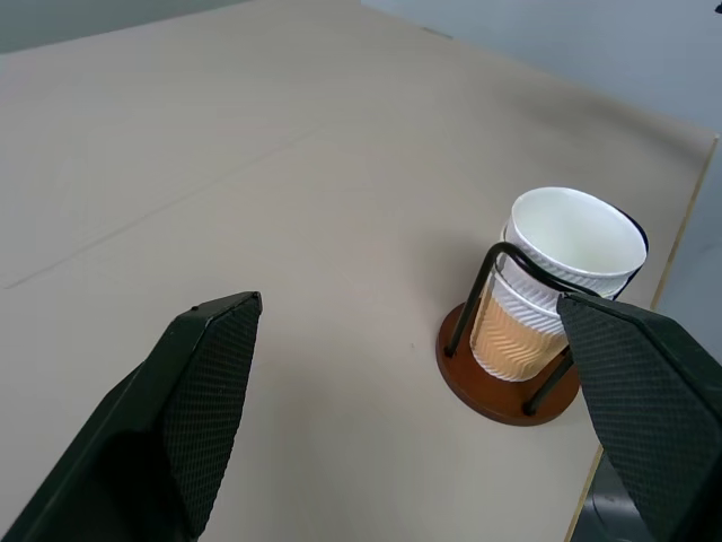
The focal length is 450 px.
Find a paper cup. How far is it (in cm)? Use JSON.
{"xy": [517, 335], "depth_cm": 26.8}
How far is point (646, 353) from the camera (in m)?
0.072
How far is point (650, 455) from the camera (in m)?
0.071
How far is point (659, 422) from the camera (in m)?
0.069
